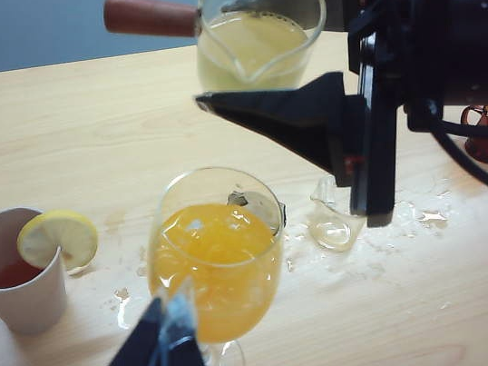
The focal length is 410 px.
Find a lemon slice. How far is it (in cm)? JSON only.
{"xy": [59, 239], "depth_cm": 31.3}
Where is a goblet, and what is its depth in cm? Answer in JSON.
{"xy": [216, 249], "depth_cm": 23.4}
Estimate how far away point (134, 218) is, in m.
0.45
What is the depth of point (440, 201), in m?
0.49
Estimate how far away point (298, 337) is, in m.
0.36
